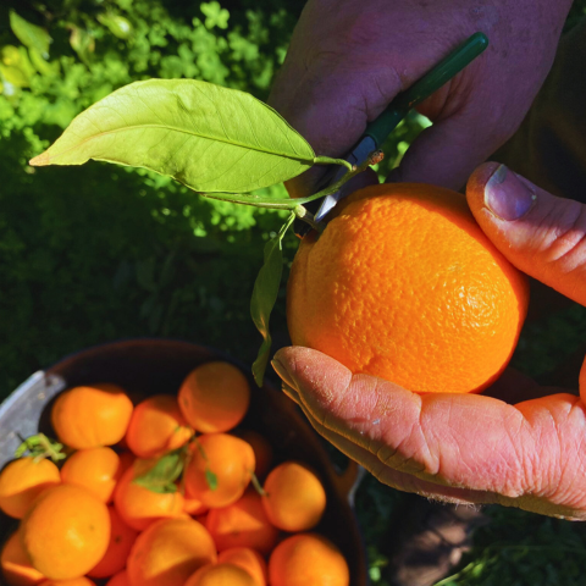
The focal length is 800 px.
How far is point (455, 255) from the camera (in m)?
0.27
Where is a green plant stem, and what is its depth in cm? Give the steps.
Pixel: (300, 202)
Edge pixels: (200, 194), (381, 160)
Size in pixels = sqrt((381 - 200)**2 + (194 - 160)**2) = 184 px
Actual size ~ 6.3 cm
Distance from the camera = focal length * actual size / size in pixels = 800 * 6.3 / 184 = 27.4 cm
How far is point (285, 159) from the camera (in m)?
0.26
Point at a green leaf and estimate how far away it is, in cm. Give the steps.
Pixel: (187, 136)
Edge pixels: (70, 126), (311, 150)
Size in pixels = sqrt((311 - 70)**2 + (150 - 126)**2) = 242 px
Actual size ~ 7.6 cm
Distance from the camera = focal length * actual size / size in pixels = 800 * 7.6 / 242 = 25.1 cm
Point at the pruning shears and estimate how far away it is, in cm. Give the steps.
Pixel: (402, 109)
Edge pixels: (307, 226), (480, 33)
Size in pixels = sqrt((480 - 307)**2 + (226 - 33)**2) = 259 px
Actual size ~ 10.0 cm
Distance from the camera = focal length * actual size / size in pixels = 800 * 10.0 / 259 = 30.9 cm
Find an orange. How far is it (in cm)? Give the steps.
Pixel: (407, 291)
Edge pixels: (299, 249), (519, 332)
Size in pixels = sqrt((519 - 299)**2 + (332 - 249)**2) = 235 px
Actual size ~ 8.1 cm
Distance from the camera = focal length * actual size / size in pixels = 800 * 8.1 / 235 = 27.6 cm
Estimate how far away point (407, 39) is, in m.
0.34
